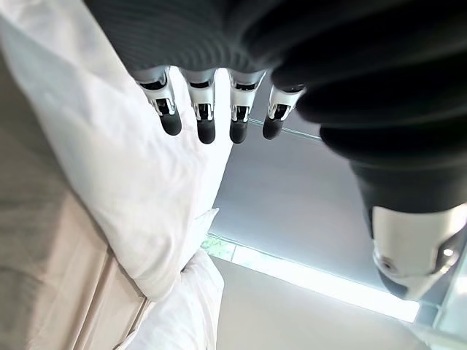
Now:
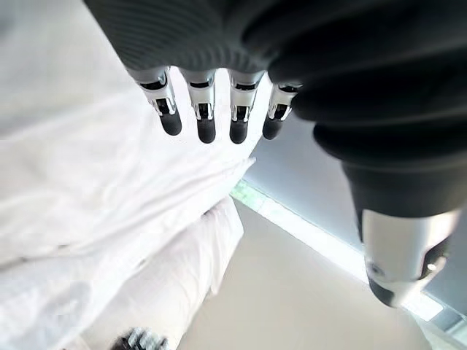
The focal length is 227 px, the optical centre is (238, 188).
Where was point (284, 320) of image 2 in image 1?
out of view
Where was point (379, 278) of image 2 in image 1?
on the gripper
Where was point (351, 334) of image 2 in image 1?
out of view
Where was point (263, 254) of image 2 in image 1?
[250, 300]
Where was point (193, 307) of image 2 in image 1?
out of view
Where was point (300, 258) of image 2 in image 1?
[285, 293]
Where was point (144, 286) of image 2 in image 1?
out of view
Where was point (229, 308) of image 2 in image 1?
out of view
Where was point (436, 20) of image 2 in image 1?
on the gripper
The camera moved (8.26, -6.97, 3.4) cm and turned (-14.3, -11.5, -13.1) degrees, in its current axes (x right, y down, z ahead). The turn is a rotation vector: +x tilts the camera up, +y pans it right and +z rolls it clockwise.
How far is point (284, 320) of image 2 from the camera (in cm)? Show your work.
Match in image 1: out of view, so can't triangulate
Depth by eye ≈ 113.2 cm
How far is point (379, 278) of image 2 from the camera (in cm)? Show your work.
Match in image 1: it moves with the camera, so can't triangulate
Depth by eye ≈ 11.5 cm
